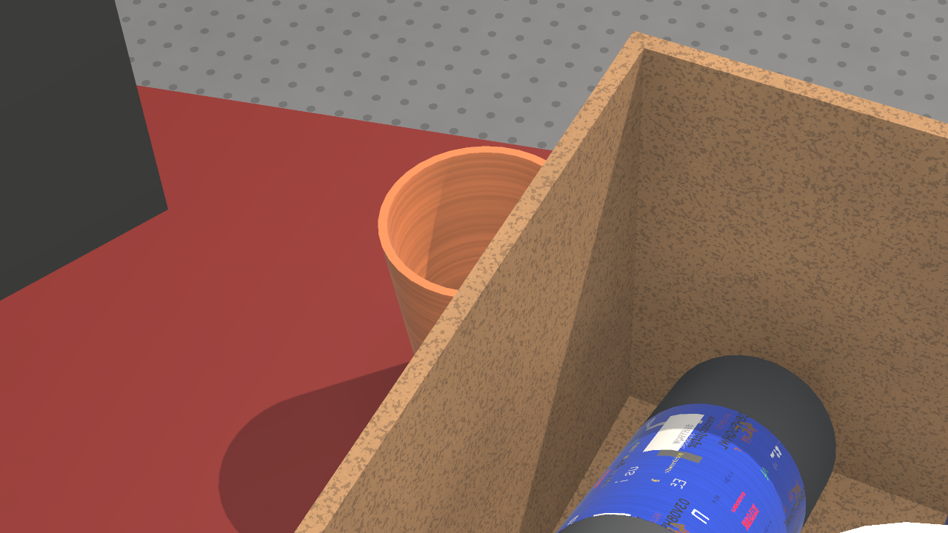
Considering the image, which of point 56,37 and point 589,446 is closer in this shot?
point 56,37

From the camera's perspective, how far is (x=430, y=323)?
0.559m

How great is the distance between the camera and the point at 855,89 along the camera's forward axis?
1669mm

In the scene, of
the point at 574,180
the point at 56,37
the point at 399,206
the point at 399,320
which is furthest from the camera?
the point at 399,320

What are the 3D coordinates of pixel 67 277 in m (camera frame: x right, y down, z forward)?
(-0.161, 0.005, 0.676)

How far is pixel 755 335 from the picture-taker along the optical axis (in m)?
0.564

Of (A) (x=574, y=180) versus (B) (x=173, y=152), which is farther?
(B) (x=173, y=152)

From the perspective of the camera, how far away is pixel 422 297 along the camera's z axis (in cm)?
54.9

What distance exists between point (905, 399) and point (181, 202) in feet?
1.009

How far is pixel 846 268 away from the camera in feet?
1.711

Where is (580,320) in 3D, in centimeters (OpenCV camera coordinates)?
(3.3, 1.7, 53.0)

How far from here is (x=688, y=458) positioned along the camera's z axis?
497 millimetres

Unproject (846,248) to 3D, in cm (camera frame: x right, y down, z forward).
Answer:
(11.2, -0.5, 51.5)

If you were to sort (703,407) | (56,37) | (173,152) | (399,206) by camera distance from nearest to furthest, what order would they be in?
(56,37) < (703,407) < (399,206) < (173,152)

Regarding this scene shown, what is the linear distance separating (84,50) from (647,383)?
10.16 inches

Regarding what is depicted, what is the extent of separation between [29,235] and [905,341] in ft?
0.873

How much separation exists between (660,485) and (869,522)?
13.2 cm

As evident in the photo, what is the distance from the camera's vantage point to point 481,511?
0.501 metres

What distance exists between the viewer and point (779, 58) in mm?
1702

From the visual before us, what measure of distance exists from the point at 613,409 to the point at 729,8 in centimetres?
121.2

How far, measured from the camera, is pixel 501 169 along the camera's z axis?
0.586m

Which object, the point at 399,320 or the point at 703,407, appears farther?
the point at 399,320

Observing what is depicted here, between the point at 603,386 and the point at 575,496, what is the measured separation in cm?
4.2
